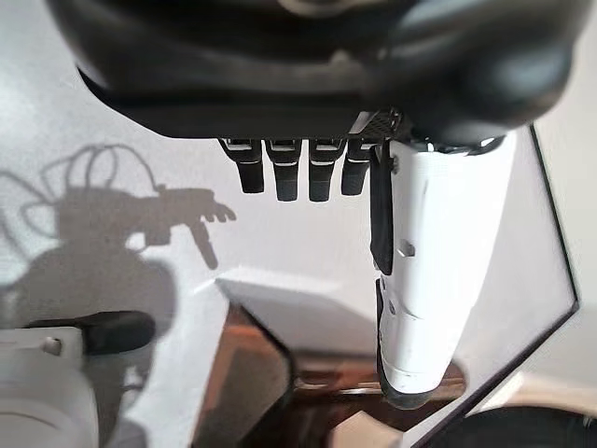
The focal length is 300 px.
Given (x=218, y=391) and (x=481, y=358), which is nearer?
(x=218, y=391)

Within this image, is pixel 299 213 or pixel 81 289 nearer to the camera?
pixel 81 289

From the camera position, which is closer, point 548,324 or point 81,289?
point 81,289

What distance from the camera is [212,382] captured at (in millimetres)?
569

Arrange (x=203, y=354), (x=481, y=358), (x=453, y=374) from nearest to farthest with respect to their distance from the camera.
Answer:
(x=453, y=374)
(x=203, y=354)
(x=481, y=358)

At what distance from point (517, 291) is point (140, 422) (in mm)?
1270

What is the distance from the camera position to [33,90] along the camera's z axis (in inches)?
19.37

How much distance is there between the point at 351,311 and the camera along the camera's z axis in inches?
29.13

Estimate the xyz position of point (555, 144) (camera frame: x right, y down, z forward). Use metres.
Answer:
(1.020, -0.310, 1.235)

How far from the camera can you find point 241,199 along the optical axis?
2.106ft

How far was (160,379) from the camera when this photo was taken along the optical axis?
53.0 centimetres

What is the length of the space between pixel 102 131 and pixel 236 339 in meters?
0.455

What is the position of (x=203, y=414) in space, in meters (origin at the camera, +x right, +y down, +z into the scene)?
(-0.188, 0.358, 0.557)

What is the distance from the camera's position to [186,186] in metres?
0.592

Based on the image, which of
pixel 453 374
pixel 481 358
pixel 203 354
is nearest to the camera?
pixel 453 374

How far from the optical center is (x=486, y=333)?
3.410 ft

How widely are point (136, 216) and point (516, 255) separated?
1299 mm

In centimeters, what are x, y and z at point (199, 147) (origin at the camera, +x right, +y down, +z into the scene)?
(-21.7, -14.6, 61.4)

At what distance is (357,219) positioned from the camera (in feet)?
2.568

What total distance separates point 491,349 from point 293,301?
81.0cm

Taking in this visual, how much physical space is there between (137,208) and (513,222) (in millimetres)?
1291

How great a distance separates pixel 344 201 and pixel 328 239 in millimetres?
110

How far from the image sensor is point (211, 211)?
0.609 meters
